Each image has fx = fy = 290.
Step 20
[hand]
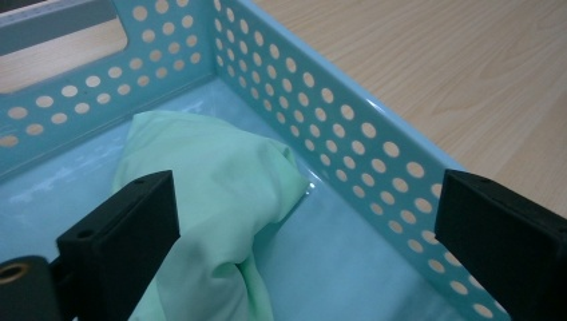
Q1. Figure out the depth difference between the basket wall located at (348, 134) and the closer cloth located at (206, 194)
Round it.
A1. 3 centimetres.

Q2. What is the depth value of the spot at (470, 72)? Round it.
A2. 30 centimetres.

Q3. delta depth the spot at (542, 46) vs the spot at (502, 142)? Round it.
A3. 8 centimetres.

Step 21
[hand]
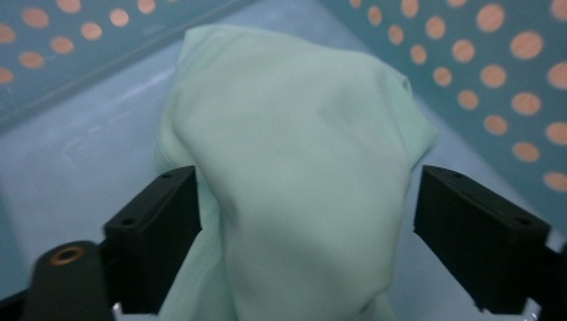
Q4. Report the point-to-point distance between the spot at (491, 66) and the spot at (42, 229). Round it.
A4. 20 centimetres.

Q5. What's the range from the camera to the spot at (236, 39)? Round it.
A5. 12 centimetres.

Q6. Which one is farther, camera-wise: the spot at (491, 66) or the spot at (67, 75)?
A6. The spot at (67, 75).

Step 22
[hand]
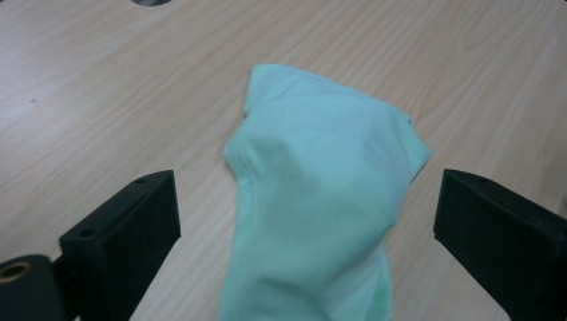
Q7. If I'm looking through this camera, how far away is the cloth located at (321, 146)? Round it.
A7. 14 centimetres.

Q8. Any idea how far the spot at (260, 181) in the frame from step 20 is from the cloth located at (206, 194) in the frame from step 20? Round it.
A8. 3 centimetres.

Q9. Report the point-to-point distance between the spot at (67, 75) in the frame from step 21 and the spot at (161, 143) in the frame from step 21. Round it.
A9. 9 centimetres.

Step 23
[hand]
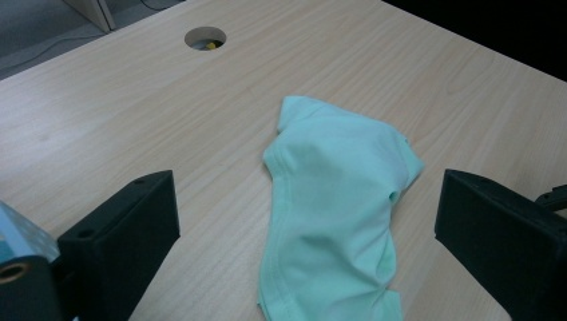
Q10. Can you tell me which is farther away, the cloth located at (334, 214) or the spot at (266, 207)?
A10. The spot at (266, 207).

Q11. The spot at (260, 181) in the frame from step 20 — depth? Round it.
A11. 16 centimetres.

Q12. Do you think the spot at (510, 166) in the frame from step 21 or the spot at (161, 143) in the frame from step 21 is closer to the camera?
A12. The spot at (161, 143) in the frame from step 21.

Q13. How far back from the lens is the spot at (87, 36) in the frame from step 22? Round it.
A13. 24 centimetres.

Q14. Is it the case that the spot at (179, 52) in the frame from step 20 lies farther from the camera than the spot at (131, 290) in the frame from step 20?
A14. Yes.

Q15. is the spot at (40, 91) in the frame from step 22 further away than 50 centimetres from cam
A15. No.

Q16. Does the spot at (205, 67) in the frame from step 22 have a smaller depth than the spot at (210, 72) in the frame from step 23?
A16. Yes.

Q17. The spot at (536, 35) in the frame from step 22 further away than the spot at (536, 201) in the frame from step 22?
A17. Yes.

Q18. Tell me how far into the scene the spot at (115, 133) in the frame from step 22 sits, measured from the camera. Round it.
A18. 20 centimetres.

